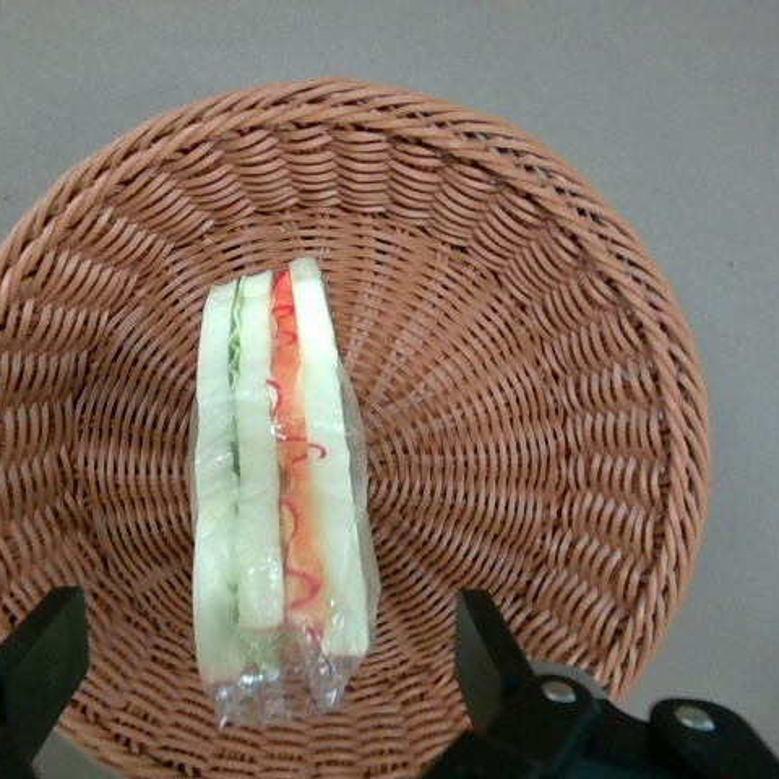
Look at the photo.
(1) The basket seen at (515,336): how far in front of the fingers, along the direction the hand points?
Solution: Along the gripper's pointing direction, the basket seen at (515,336) lies ahead of the fingertips by 4.7 inches.
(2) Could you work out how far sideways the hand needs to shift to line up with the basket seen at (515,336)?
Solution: The lateral shift required before the jaws line up with the basket seen at (515,336) is 3.8 inches to the right.
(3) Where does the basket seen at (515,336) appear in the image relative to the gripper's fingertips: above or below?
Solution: The basket seen at (515,336) appears above the gripper's fingertips in the image.
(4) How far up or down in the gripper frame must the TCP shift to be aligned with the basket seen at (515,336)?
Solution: The end-effector-frame vertical offset from the gripper line to the basket seen at (515,336) comes out to 2.4 inches up.
